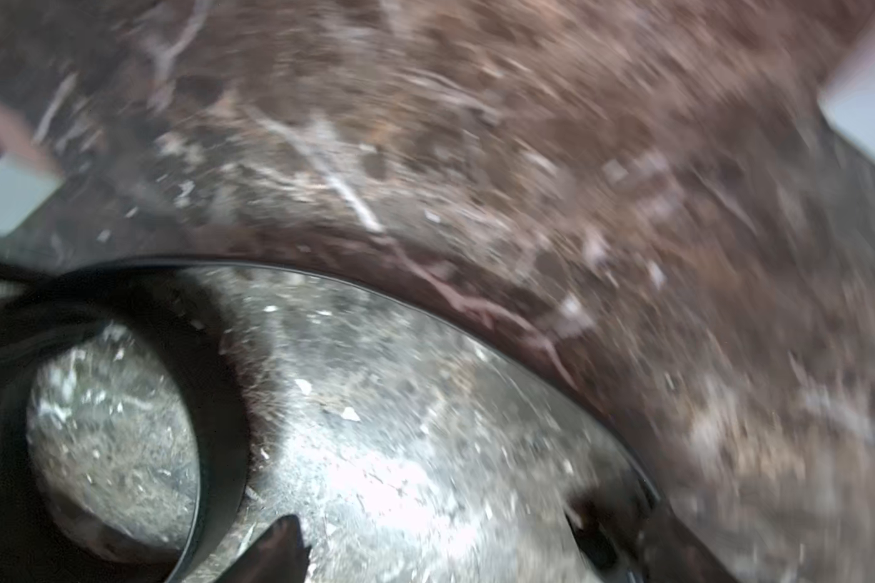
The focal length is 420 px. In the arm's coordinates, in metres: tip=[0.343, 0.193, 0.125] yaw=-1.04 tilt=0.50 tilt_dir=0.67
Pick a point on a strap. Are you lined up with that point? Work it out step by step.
Strap: pixel (222, 422)
Where the gripper would land: (488, 410)
Offset right in the image: about -0.130 m
Offset up in the image: about -0.007 m
Image right, in the arm's axes = (cos(yaw), sin(yaw)) = (cos(-1.04), sin(-1.04)) = (0.506, -0.862)
Image up, in the arm's axes = (-sin(yaw), cos(yaw)) = (0.862, 0.506)
Move = offset right * image right + offset up * image up = -0.130 * (0.506, -0.862) + (-0.007) * (0.862, 0.506) = (-0.072, 0.109) m
Target = tip + move = (0.343, 0.193) + (-0.072, 0.109) = (0.271, 0.302) m
Distance to move = sqrt((-0.072)^2 + 0.109^2) = 0.131 m
Lined up (within 0.02 m)? 0.131 >= 0.02, so no
